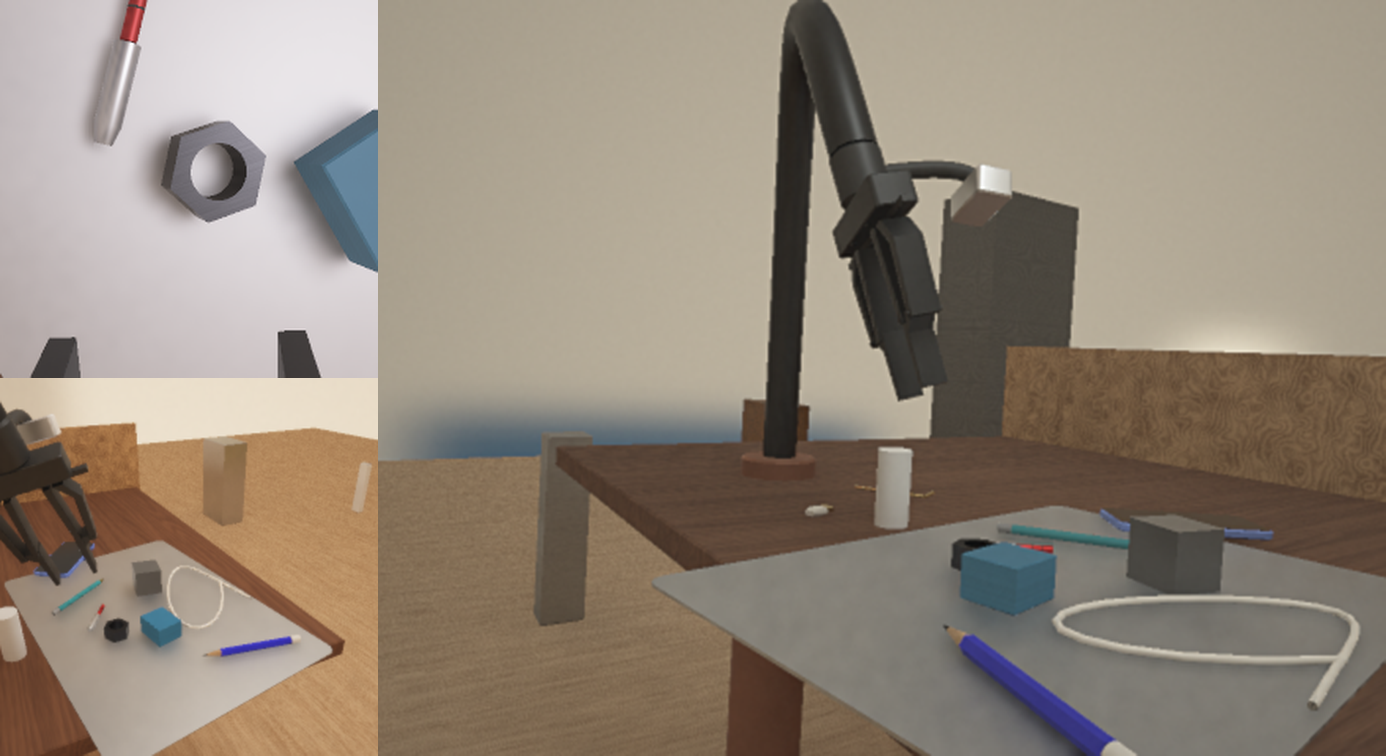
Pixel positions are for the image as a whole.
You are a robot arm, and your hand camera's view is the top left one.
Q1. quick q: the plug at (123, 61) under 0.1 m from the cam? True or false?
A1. False.

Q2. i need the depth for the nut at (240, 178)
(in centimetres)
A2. 26.7 cm.

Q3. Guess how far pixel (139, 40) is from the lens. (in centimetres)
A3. 26.6 cm.

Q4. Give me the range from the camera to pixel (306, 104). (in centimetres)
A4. 28.3 cm.

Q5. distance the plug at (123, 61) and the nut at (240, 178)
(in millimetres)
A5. 59 mm.

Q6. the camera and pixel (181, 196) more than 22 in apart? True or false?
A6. False.

